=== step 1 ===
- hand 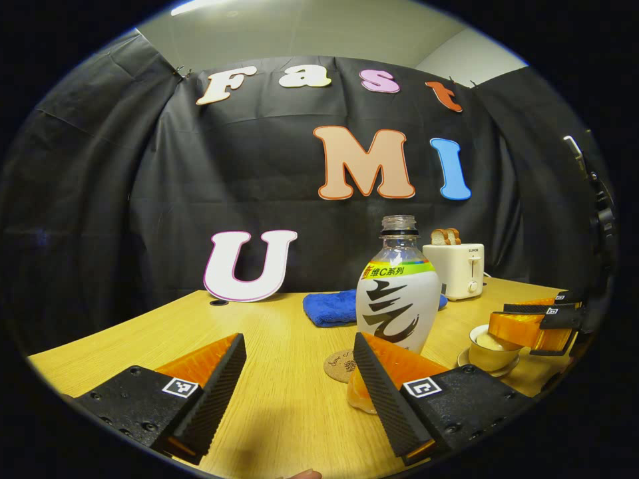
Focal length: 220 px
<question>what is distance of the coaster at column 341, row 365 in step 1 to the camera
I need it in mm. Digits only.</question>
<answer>229</answer>
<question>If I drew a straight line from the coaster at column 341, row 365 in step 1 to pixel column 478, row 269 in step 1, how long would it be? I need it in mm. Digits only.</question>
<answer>469</answer>
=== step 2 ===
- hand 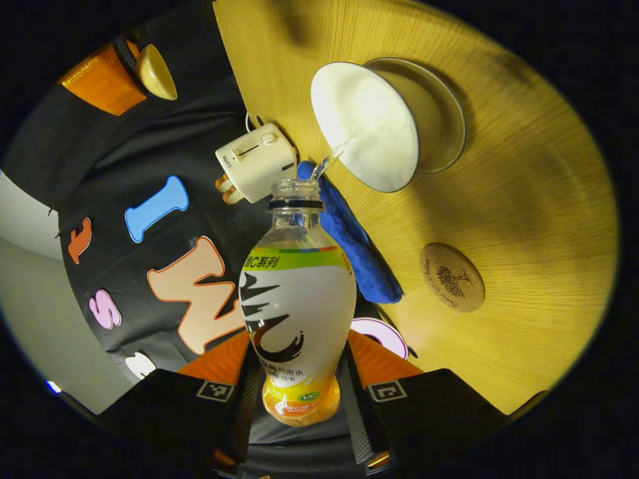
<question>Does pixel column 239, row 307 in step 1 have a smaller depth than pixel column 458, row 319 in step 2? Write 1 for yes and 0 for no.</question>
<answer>0</answer>
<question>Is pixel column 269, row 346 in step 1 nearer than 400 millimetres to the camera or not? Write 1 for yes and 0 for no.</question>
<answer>1</answer>
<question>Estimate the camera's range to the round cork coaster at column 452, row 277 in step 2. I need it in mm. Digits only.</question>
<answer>198</answer>
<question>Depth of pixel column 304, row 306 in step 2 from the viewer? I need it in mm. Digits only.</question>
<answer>82</answer>
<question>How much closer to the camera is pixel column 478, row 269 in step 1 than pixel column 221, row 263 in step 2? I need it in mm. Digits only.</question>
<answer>174</answer>
